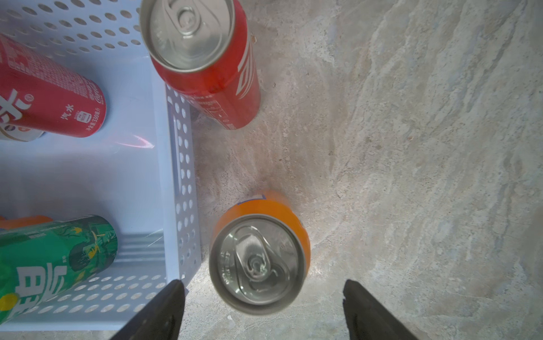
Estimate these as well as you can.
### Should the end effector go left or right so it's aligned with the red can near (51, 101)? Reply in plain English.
Looks like left.

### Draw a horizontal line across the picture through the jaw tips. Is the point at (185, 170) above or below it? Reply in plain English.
In the picture, the point at (185, 170) is above the jaw tips.

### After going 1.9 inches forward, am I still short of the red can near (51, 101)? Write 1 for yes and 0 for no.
1

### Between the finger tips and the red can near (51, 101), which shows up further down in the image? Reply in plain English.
In the image, the finger tips appear further down.

